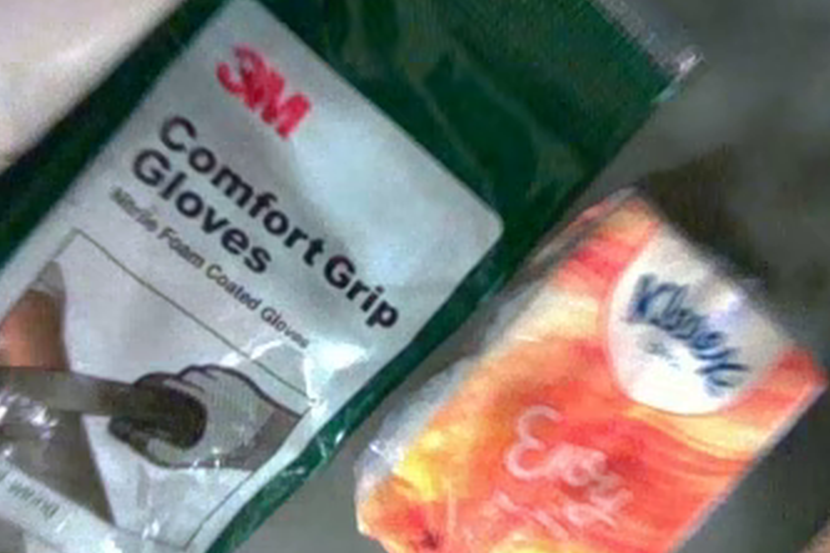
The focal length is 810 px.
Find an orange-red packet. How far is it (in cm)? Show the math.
Location: (634, 387)
Edges: (486, 348), (684, 534)
Apparent span = √((684 - 486)² + (534 - 348)²) = 272 px
Real span ≈ 4.8 cm
Distance from the camera = focal length · real span / apparent span = 810 · 4.8 / 272 = 14.3 cm
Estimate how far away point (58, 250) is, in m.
0.131
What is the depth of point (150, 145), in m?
0.130
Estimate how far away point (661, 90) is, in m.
0.148
